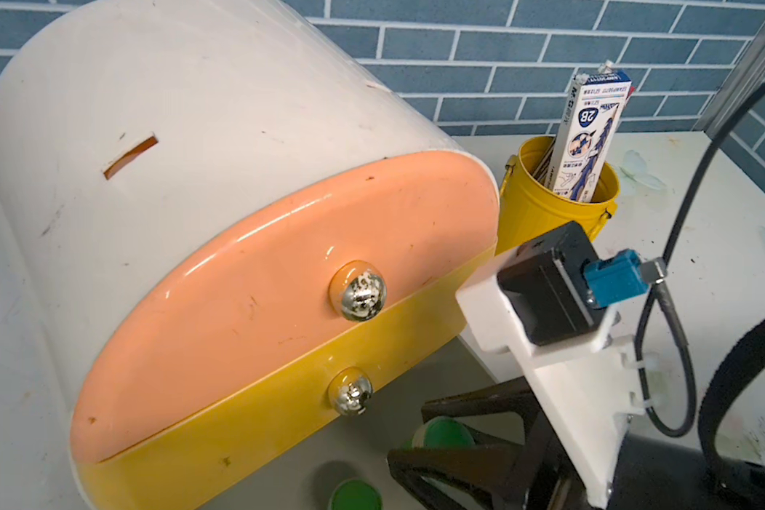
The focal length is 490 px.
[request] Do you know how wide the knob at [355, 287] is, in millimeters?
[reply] 23 mm.
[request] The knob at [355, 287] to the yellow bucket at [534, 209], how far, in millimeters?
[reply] 297 mm.
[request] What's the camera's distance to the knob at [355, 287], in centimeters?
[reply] 19.5 cm.
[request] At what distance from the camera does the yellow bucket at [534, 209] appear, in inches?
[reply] 17.7 in.
